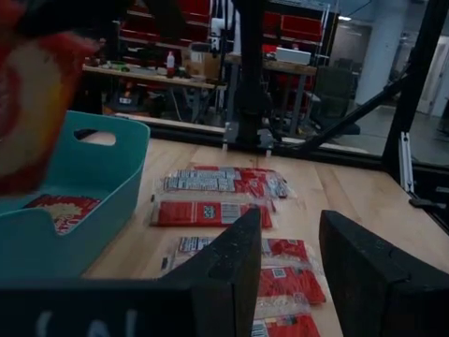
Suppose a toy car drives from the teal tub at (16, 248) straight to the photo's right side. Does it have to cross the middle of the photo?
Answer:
Yes.
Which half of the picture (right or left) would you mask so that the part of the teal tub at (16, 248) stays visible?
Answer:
Right.
